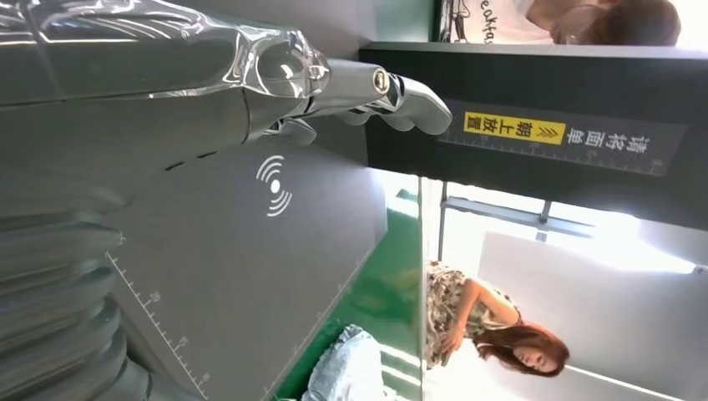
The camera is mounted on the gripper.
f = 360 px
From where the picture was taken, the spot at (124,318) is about 21 cm away.
